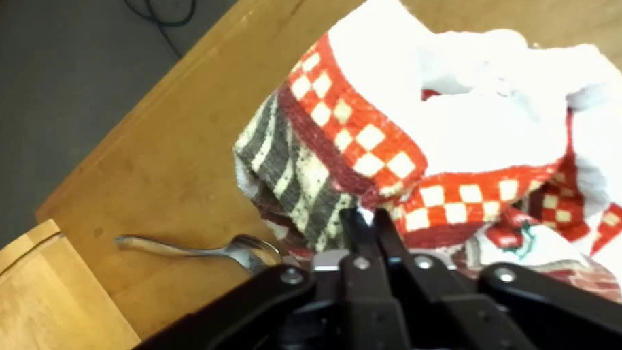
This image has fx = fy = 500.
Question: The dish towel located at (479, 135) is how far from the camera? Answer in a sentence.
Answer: I'd estimate 17.5 centimeters.

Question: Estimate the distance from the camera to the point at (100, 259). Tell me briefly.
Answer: Close to 53.0 centimeters.

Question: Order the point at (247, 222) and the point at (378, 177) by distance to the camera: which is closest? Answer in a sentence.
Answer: That's the point at (378, 177).

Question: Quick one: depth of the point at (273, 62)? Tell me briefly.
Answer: Roughly 33.4 centimeters from the viewpoint.

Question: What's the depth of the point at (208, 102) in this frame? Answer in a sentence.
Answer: The depth is 37.2 centimeters.

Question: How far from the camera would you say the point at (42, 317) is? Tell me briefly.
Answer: Close to 49.2 centimeters.

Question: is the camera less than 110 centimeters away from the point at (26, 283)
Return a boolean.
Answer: true

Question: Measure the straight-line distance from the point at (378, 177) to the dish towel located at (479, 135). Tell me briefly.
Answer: ~4.2 centimeters

